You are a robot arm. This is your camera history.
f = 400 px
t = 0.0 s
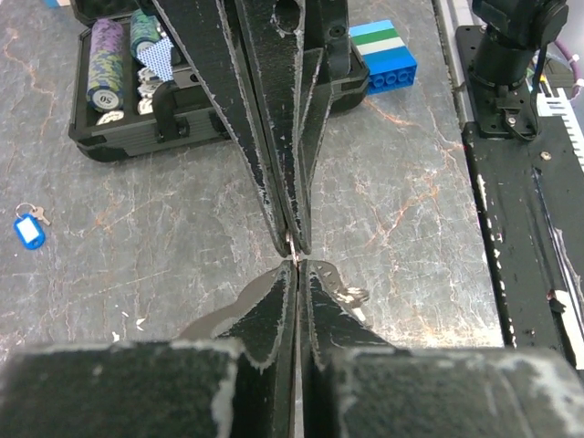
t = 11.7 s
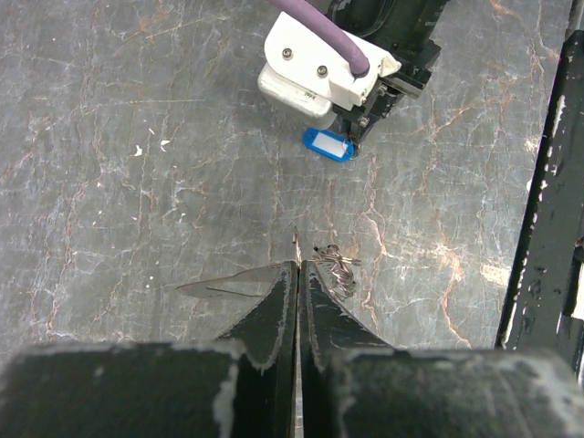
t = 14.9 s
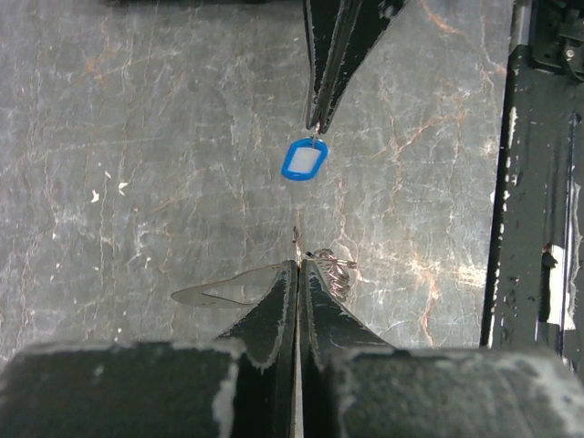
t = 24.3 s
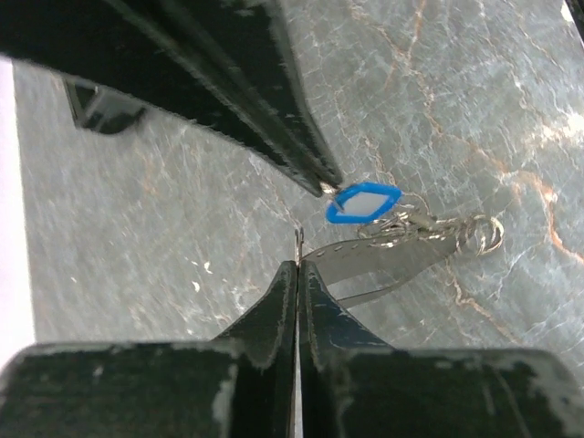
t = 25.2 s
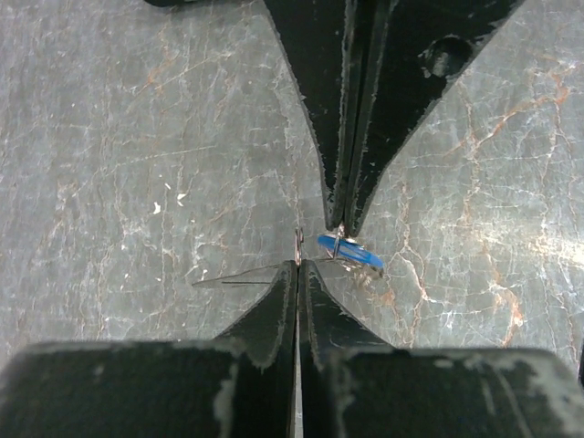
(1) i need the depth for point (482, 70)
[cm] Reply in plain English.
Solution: Roughly 31.9 cm from the viewpoint.
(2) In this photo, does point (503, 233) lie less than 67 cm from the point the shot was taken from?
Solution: Yep
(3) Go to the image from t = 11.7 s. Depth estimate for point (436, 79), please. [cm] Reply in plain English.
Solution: 37.6 cm.
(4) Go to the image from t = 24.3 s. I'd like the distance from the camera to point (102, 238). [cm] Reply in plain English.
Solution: Looks like 49.0 cm.
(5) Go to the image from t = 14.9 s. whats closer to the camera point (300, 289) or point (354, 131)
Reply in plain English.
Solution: Point (300, 289) sits closer.
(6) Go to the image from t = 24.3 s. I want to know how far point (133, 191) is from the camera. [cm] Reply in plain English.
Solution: Roughly 45.9 cm.
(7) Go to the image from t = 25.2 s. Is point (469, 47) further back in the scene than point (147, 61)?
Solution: Nope
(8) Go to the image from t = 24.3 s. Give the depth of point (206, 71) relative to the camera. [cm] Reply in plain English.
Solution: Point (206, 71) sits about 8.6 cm away.
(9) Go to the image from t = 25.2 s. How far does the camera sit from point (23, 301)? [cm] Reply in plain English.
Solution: Close to 37.2 cm.
